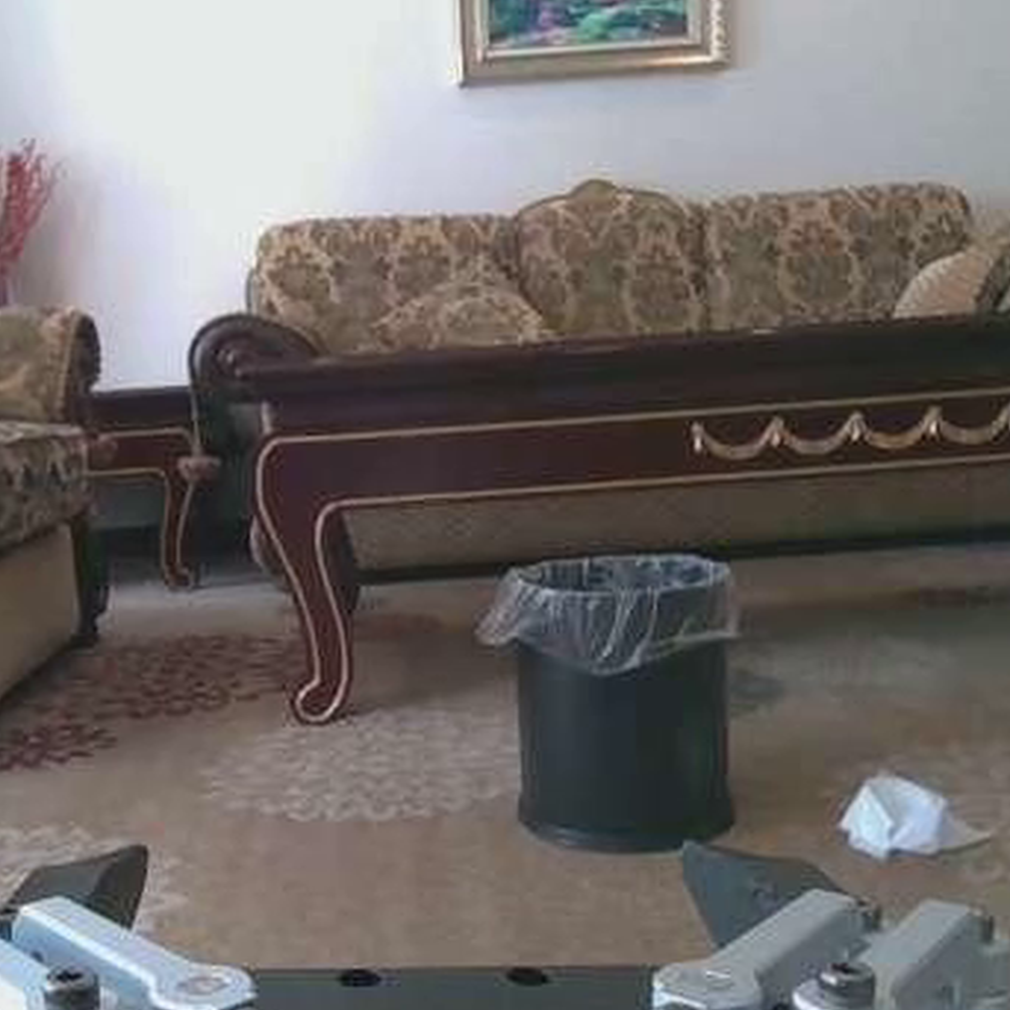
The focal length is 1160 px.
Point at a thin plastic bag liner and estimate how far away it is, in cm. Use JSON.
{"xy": [599, 613], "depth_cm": 109.7}
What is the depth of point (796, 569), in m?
2.614
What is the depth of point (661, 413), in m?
1.588
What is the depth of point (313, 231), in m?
3.277
